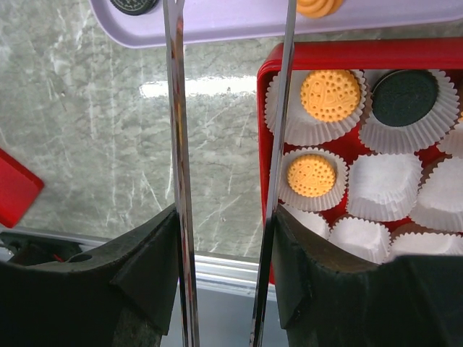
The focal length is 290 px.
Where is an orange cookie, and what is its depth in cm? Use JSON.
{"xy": [311, 175], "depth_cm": 28.4}
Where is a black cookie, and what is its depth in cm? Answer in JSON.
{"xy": [406, 93], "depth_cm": 21.6}
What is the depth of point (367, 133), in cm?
23.6
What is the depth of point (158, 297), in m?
0.098
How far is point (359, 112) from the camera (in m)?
0.228
